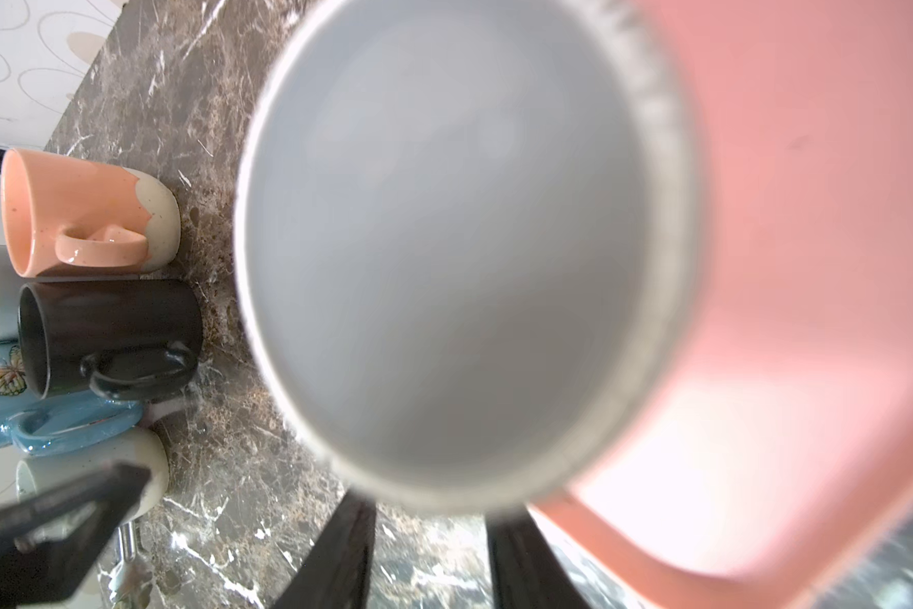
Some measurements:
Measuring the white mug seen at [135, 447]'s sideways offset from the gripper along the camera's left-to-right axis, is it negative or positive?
negative
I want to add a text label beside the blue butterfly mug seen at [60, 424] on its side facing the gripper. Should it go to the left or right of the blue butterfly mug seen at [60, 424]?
right
